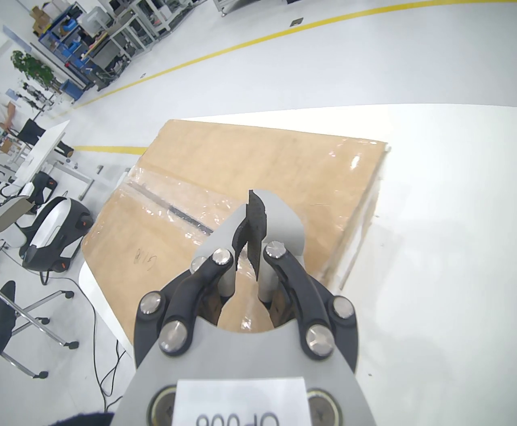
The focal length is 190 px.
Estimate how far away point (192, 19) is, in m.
3.282
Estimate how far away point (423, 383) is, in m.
0.176
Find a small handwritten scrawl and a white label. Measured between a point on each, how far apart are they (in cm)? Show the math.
Small handwritten scrawl: pixel (145, 255), depth: about 20.7 cm
White label: pixel (239, 402), depth: about 4.7 cm
Difference in the image plane: about 10.7 cm
Depth difference = 20.7 - 4.7 = 16.0 cm
Distance = sqrt(difference in the image plane^2 + depth difference^2) = sqrt(10.7^2 + 16.0^2) = 19.2 cm
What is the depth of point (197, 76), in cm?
217.8
